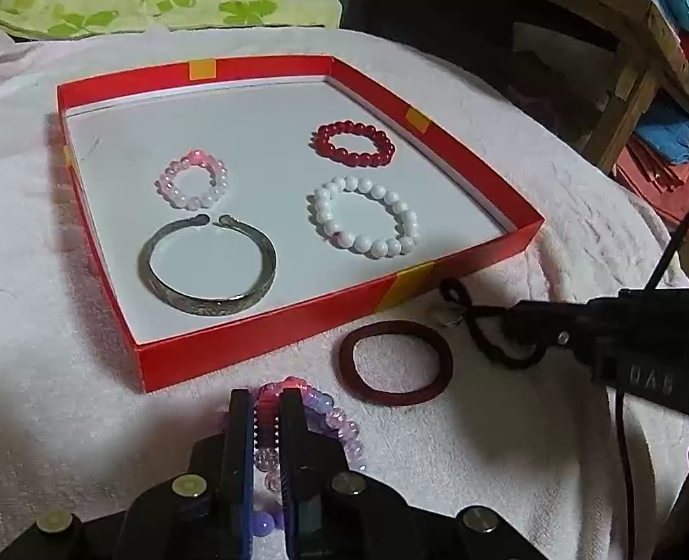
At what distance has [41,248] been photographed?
0.619ft

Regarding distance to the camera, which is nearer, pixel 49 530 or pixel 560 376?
pixel 49 530

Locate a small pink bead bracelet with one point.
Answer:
[191, 180]

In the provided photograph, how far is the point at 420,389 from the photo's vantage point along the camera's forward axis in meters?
0.186

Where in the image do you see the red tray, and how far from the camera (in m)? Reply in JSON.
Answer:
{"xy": [259, 343], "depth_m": 0.169}

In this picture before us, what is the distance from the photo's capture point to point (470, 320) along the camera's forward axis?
225 mm

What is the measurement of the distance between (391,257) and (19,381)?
19.8 cm

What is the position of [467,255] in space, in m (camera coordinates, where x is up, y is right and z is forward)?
(0.013, 0.066, 0.224)

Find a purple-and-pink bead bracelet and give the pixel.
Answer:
(333, 423)

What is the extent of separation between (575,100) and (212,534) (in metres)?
0.914

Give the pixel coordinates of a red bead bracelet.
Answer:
(354,140)

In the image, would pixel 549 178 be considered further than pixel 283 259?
Yes

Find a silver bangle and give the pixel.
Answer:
(208,266)

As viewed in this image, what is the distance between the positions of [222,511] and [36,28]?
2.167 feet

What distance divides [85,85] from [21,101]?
0.110 m

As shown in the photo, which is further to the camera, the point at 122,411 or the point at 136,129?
the point at 136,129

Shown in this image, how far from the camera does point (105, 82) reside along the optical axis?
278 millimetres

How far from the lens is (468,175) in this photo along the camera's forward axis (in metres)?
0.318

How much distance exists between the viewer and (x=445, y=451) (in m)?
0.172

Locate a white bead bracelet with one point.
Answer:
[366,217]

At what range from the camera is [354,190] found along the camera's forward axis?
0.275 meters

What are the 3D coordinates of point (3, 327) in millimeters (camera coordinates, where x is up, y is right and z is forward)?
(-22, -156, 153)

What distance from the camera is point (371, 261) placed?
0.766 feet
